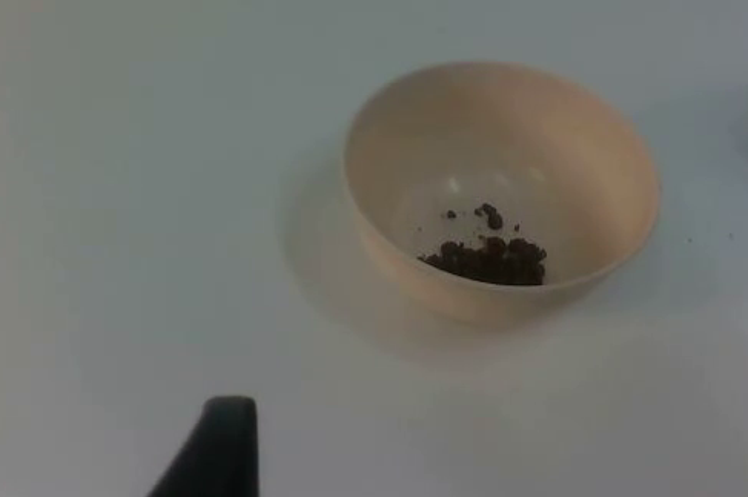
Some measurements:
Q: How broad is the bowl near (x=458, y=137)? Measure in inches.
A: About 5.8 in
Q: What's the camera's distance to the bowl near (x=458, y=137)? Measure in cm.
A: About 51.3 cm
